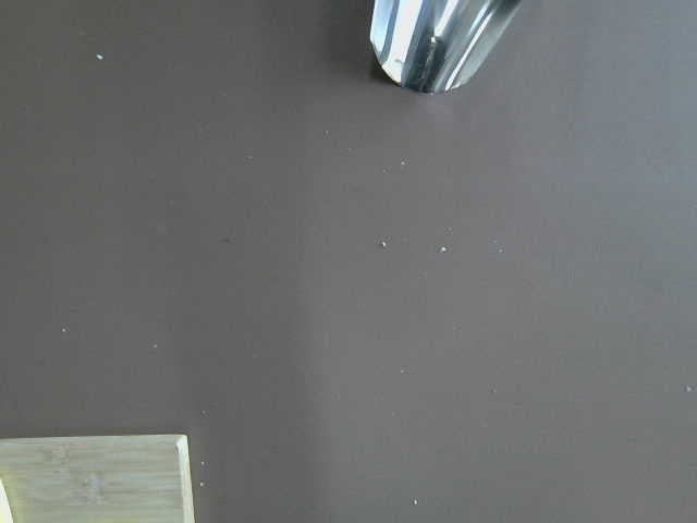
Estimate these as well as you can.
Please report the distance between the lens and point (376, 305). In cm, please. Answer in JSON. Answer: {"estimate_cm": 34}
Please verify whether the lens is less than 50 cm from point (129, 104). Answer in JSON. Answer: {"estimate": true}
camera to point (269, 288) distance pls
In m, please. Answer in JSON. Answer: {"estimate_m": 0.34}
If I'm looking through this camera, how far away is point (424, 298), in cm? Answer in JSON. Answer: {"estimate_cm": 34}
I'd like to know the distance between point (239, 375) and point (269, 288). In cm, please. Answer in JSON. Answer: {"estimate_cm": 7}
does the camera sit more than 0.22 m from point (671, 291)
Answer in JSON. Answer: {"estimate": true}
